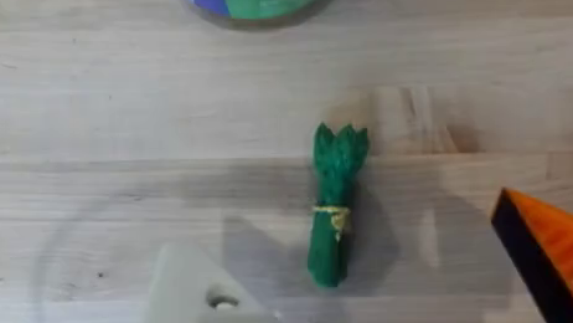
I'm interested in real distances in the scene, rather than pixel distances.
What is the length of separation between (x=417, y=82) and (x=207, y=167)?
0.492 feet

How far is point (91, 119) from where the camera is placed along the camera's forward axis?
305 millimetres

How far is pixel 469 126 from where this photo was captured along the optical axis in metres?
0.299

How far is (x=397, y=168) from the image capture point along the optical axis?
29.6 centimetres

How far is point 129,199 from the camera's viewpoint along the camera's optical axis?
29.7 centimetres

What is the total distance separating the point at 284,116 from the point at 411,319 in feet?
0.508

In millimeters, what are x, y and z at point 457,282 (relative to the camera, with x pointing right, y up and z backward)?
(109, -77, -286)

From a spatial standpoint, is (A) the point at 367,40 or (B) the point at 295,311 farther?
(A) the point at 367,40

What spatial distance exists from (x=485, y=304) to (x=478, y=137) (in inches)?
4.25

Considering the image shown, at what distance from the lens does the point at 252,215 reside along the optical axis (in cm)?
29.4

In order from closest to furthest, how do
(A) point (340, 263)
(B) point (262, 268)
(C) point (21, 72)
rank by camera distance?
(A) point (340, 263), (B) point (262, 268), (C) point (21, 72)

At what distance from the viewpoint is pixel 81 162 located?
301mm

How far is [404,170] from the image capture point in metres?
0.296

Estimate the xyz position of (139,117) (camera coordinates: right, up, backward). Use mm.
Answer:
(-99, 29, -305)

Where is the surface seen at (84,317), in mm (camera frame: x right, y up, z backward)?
(-131, -101, -288)

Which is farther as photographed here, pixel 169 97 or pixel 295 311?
pixel 169 97

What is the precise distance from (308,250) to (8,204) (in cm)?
20.2

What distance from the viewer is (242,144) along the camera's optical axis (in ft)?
0.986

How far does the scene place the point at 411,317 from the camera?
0.930ft

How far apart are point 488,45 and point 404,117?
7.4cm

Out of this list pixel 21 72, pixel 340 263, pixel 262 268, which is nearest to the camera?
pixel 340 263

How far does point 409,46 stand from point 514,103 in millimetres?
78

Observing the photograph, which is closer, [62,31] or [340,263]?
[340,263]
